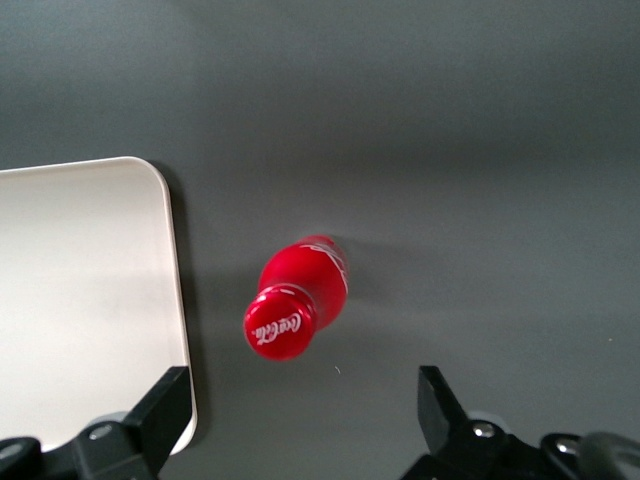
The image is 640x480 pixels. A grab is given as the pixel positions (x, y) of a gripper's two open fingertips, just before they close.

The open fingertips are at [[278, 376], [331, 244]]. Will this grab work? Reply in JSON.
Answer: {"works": true}

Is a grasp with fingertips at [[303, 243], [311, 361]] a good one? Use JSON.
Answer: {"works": true}

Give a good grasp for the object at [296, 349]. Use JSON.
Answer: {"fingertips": [[245, 262], [345, 323]]}

